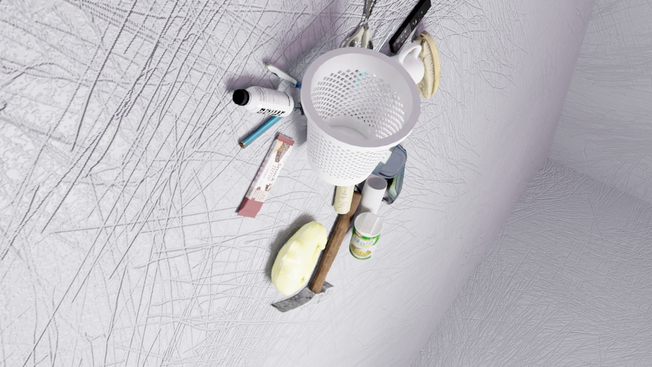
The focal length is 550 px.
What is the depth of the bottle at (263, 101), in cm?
84.1
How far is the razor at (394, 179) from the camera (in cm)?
142.2
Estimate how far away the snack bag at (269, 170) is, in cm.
96.6
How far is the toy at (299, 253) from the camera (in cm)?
114.8
